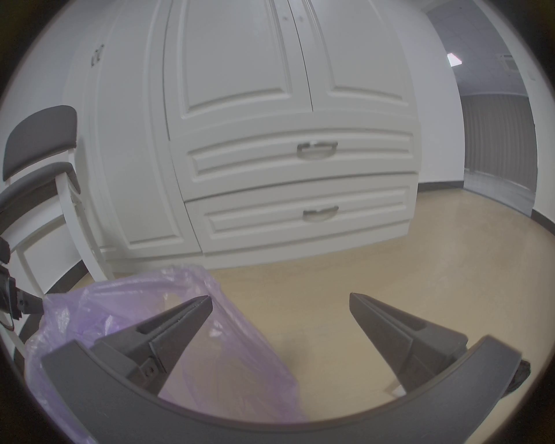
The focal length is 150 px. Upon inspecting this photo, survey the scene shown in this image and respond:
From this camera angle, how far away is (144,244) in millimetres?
449

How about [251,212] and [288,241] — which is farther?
[288,241]

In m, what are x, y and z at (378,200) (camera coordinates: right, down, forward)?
(0.330, -0.072, 0.432)

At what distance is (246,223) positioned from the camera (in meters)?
0.439

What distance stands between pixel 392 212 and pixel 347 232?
18.4cm

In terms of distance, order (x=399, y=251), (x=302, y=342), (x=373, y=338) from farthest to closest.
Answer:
(x=399, y=251)
(x=302, y=342)
(x=373, y=338)

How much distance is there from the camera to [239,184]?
390 mm

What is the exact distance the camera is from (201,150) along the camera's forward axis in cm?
34.8

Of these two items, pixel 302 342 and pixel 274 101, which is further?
pixel 274 101

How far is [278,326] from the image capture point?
291 millimetres

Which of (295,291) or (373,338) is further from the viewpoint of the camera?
(295,291)

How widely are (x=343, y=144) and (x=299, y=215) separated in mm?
236

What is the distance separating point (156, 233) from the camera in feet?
1.422

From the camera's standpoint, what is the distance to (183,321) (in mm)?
57

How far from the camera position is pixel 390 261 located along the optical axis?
40.4 cm

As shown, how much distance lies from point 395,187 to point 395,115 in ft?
0.763

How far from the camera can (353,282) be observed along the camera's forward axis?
0.370m

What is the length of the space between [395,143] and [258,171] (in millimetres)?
432

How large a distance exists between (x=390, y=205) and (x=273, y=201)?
1.336 feet

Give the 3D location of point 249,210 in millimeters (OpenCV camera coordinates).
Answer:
(-82, -34, 428)

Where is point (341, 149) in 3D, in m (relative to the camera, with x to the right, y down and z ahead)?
(0.174, -0.200, 0.365)

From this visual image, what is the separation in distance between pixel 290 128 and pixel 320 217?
10.37 inches

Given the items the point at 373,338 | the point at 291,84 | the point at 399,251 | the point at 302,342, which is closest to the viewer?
the point at 373,338
